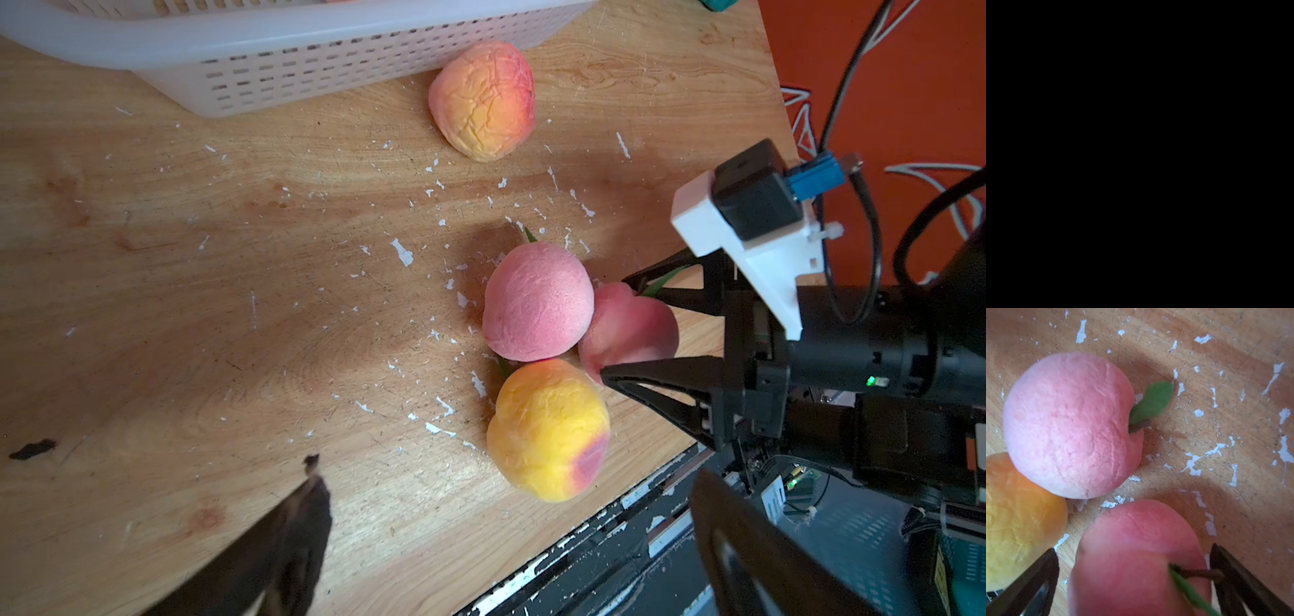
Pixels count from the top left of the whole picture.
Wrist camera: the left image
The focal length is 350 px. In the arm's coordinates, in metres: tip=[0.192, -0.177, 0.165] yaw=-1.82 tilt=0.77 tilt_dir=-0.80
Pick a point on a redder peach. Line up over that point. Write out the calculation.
Redder peach: pixel (625, 324)
Spot straight below the gripper: (394, 417)
Gap right in the image: about 0.141 m
Gap up in the image: about 0.057 m
Image right, in the arm's axes = (cos(yaw), sin(yaw)) = (cos(-1.82), sin(-1.82)) = (-0.247, -0.969)
Image up, in the arm's axes = (-sin(yaw), cos(yaw)) = (0.969, -0.247)
Move = gap right * image right + gap up * image up = 0.141 * (-0.247, -0.969) + 0.057 * (0.969, -0.247) = (0.020, -0.151) m
New position = tip + move = (0.192, -0.177) + (0.020, -0.151) = (0.212, -0.328) m
Length of the move = sqrt(0.020^2 + (-0.151)^2) = 0.152 m
Lined up before the move (within 0.02 m)? 0.152 >= 0.02, so no
